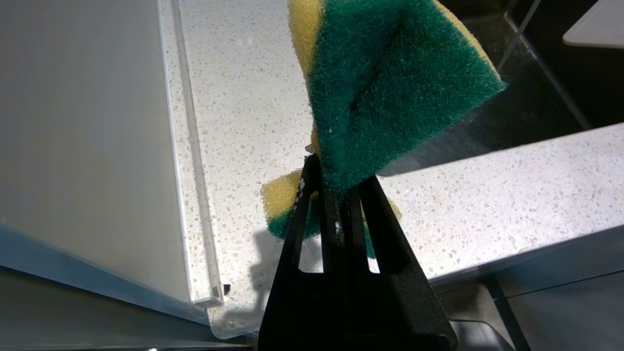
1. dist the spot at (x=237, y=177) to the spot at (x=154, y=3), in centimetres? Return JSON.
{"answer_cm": 22.6}
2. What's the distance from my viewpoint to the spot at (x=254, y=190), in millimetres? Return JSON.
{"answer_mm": 329}
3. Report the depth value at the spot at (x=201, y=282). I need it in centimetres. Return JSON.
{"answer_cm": 28.2}
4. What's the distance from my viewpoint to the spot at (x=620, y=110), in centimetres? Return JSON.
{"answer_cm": 40.0}
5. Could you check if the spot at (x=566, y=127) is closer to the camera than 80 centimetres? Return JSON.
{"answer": true}
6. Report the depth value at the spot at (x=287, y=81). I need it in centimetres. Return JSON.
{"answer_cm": 39.3}
